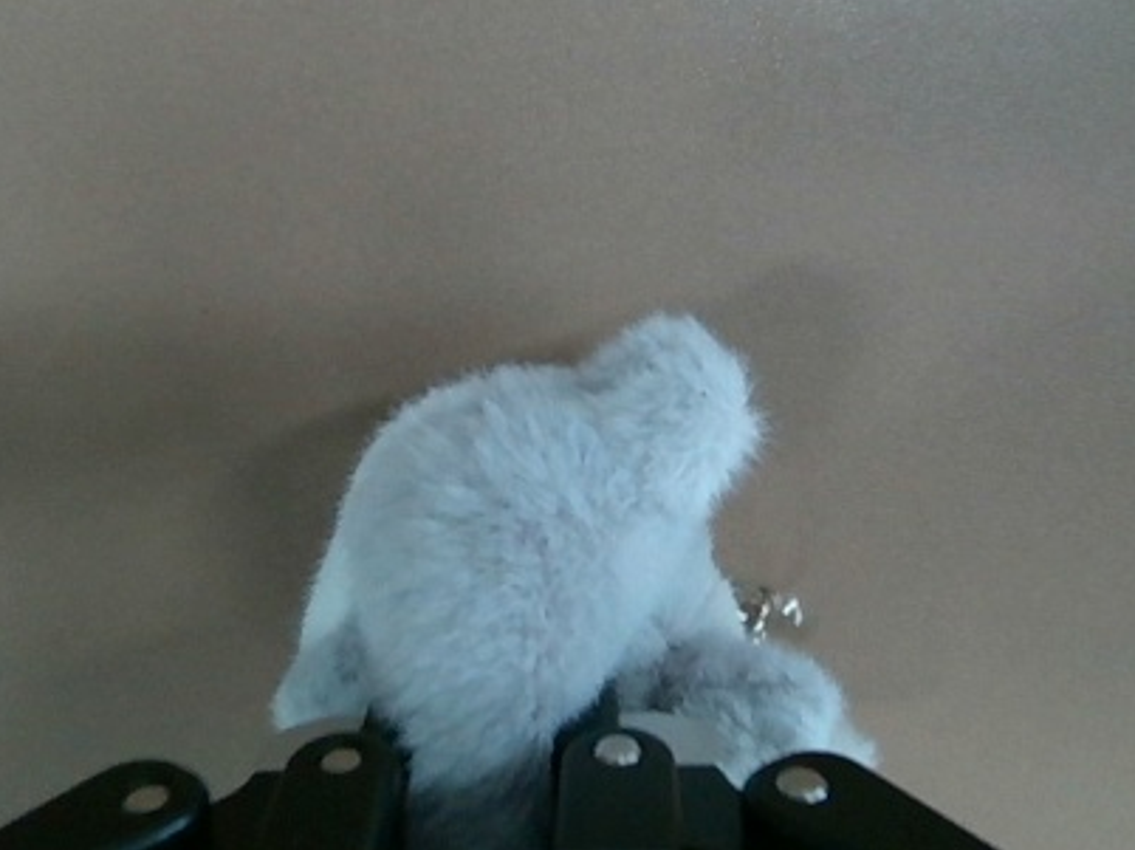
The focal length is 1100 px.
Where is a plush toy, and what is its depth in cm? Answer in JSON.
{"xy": [518, 569], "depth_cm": 12.4}
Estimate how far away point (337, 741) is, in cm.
11.9
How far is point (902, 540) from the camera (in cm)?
21.4
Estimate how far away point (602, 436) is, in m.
0.140
